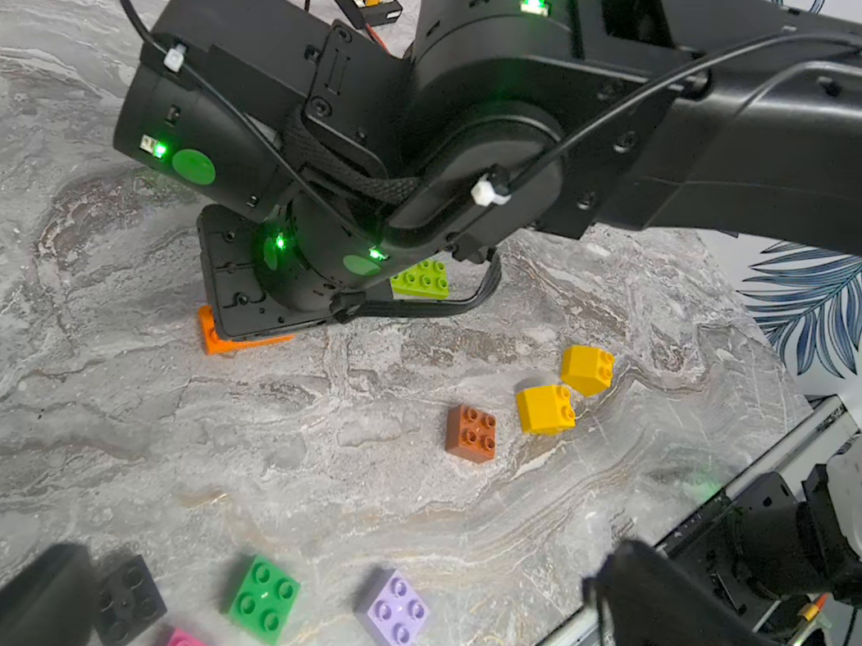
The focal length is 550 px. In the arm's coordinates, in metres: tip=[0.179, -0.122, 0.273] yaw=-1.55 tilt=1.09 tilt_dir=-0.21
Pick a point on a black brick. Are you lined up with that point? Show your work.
Black brick: at (129, 603)
Going straight down, the gripper lands at: (159, 616)
Gap right in the picture ~ -0.016 m
Gap up in the picture ~ 0.005 m
Picture right, in the arm's axes = (cos(yaw), sin(yaw)) = (cos(-1.55), sin(-1.55)) = (0.021, -1.000)
Picture up, in the arm's axes = (-sin(yaw), cos(yaw)) = (1.000, 0.021)
Move = gap right * picture right + gap up * picture up = -0.016 * (0.021, -1.000) + 0.005 * (1.000, 0.021) = (0.005, 0.016) m
Goal = tip + move = (0.179, -0.122) + (0.005, 0.016) = (0.184, -0.106) m
Length of the move = sqrt(0.005**2 + 0.016**2) = 0.017 m
Lined up (within 0.02 m)? 0.017 < 0.02, so yes
